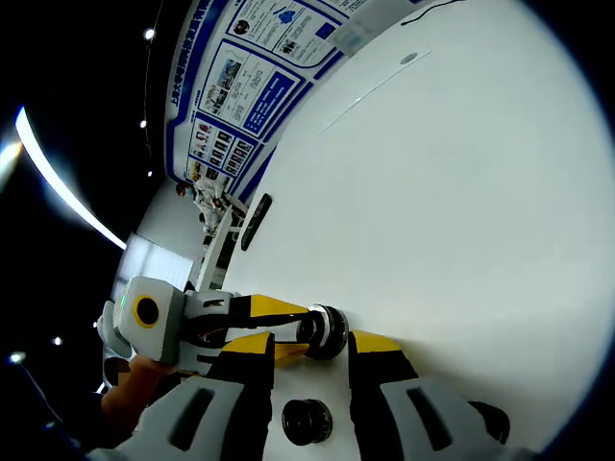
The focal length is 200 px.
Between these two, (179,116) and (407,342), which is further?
(179,116)

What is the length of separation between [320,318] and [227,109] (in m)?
2.80

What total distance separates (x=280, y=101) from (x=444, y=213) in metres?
2.45

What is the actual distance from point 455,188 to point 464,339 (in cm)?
9.1

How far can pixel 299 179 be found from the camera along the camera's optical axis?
14.90 inches

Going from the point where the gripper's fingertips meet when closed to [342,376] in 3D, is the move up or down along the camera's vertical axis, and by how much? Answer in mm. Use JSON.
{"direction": "down", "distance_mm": 36}

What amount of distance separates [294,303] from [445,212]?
0.17 metres

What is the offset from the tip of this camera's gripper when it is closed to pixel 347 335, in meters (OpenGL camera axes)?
(0.022, -0.009, -0.008)

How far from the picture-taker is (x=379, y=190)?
0.565 feet

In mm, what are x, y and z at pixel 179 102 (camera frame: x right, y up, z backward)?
(-1840, 1888, -1907)

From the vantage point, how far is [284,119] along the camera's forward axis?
2.18 m

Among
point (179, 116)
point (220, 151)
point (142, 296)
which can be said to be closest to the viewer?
point (142, 296)

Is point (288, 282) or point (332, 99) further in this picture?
point (332, 99)

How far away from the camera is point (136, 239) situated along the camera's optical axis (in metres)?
3.13

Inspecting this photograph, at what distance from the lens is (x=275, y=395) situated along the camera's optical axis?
0.17m

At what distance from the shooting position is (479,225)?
85 millimetres

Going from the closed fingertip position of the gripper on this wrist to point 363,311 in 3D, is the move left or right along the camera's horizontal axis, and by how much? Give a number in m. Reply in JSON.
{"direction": "right", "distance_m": 0.033}

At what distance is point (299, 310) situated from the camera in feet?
0.48

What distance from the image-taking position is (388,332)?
109mm

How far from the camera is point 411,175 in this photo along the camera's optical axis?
0.472 ft

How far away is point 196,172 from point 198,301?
158.84 inches

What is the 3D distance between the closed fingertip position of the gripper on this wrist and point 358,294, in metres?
0.04

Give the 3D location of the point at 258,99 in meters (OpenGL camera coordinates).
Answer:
(-0.616, 1.627, -1.933)

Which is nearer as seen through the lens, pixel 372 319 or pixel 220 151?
pixel 372 319

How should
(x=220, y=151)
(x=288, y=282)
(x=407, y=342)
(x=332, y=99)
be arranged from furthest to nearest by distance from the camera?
(x=220, y=151) > (x=332, y=99) > (x=288, y=282) > (x=407, y=342)

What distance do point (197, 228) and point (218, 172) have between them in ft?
4.41

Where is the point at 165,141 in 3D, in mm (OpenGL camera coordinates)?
(-2573, 1701, -2615)
